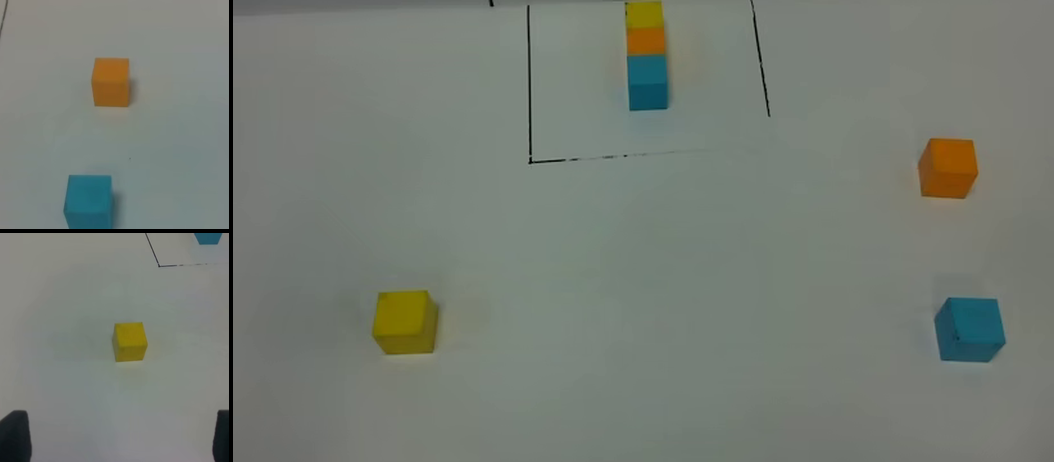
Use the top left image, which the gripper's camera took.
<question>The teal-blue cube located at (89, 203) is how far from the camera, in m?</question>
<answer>0.375 m, roughly.</answer>
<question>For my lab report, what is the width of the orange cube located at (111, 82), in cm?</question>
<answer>The orange cube located at (111, 82): about 4.2 cm.</answer>
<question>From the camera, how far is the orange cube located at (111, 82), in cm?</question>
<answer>I'd say 47.5 cm.</answer>
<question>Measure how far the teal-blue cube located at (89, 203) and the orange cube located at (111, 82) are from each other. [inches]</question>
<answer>The distance is about 6.3 in.</answer>
